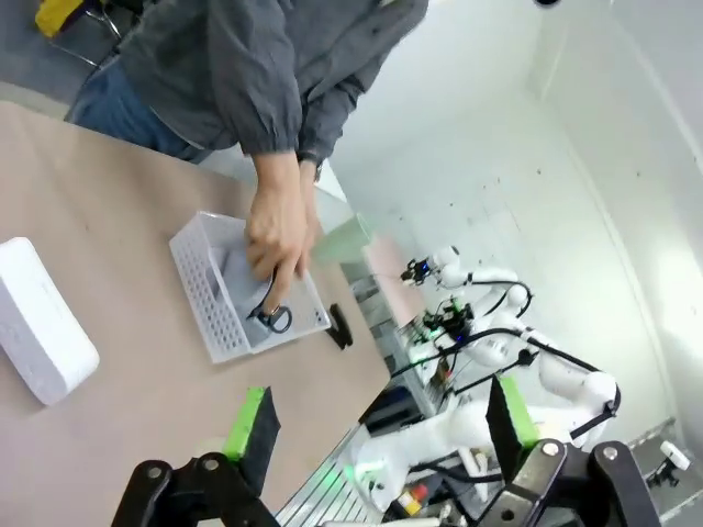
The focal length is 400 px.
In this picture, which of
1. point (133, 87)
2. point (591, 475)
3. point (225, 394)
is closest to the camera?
point (591, 475)

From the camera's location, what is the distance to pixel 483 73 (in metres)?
2.546

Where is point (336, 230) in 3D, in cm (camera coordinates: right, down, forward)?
(-3.8, -10.4, 104.6)

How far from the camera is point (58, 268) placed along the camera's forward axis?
1.132ft

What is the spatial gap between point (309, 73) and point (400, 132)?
2.576 meters

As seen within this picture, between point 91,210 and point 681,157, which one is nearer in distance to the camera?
point 91,210

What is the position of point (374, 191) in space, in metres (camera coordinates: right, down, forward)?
(0.185, -0.633, 3.194)

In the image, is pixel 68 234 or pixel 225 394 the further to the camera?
pixel 225 394

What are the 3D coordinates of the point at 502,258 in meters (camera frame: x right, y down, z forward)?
(1.149, -0.082, 2.882)

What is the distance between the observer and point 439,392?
2.084 metres

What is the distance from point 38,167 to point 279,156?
30.4 cm

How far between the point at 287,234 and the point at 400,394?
6.132ft

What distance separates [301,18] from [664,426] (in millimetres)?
3688

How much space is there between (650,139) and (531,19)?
105.8 cm

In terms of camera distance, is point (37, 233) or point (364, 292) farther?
point (364, 292)

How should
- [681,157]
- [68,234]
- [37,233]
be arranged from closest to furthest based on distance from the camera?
[37,233]
[68,234]
[681,157]

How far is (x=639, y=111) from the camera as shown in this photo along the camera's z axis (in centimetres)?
175.8

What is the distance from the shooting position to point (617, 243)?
8.458ft

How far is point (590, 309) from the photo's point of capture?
2.665 meters

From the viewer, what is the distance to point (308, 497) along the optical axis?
75.4 cm

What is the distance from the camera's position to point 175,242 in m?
0.538

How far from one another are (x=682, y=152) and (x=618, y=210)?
37.41 inches

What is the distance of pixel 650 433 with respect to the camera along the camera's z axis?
7.965 feet
